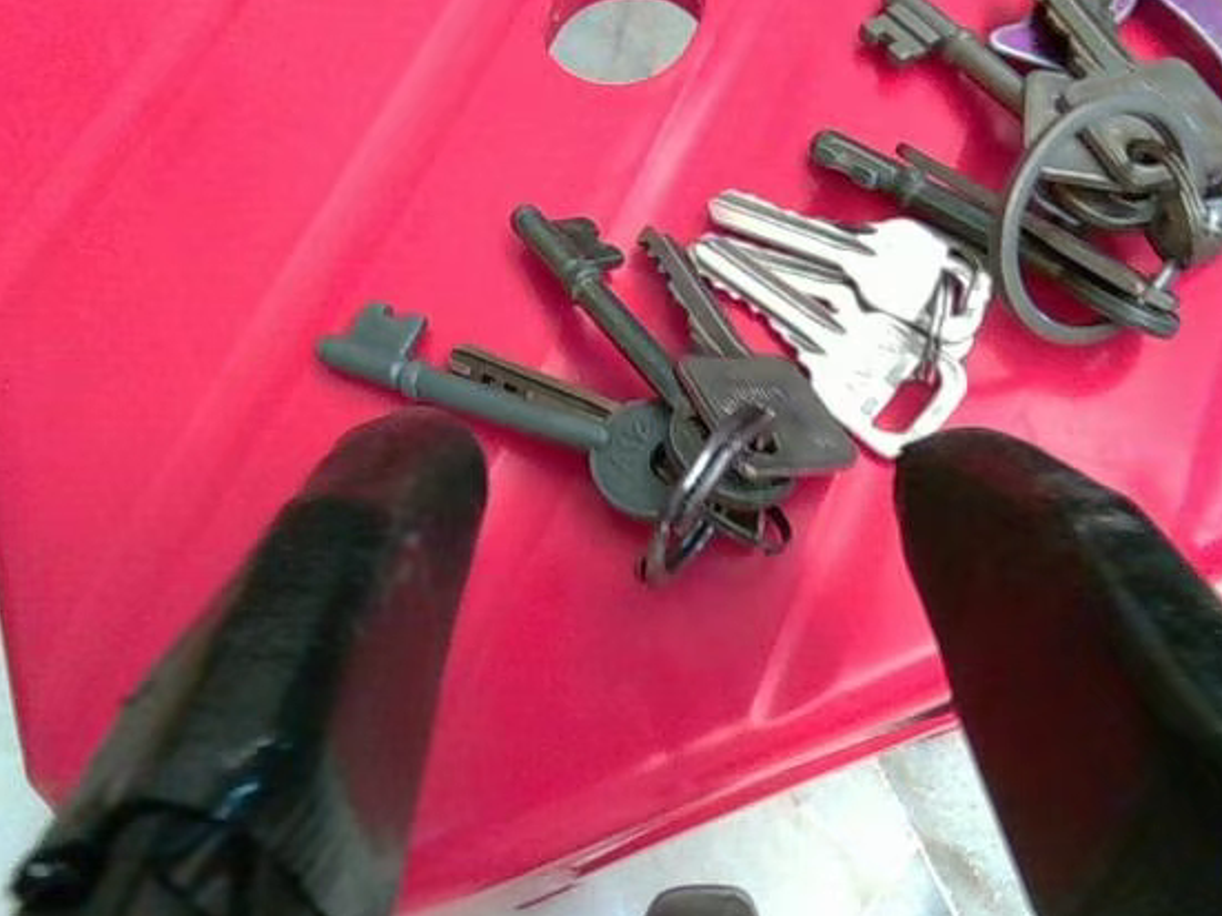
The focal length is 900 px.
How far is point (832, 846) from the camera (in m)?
0.50
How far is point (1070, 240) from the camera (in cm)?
12.9
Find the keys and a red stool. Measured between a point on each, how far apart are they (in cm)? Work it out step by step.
Keys: at (826, 349), depth ≈ 13.4 cm
Red stool: at (205, 238), depth ≈ 15.3 cm
Difference in the image plane ≈ 10.4 cm
Depth difference = 15.3 − 13.4 = 1.9 cm
Total distance = √(difference in the image plane² + depth difference²) = √(10.4² + 1.9²) = 10.6 cm
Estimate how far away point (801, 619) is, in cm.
12.7
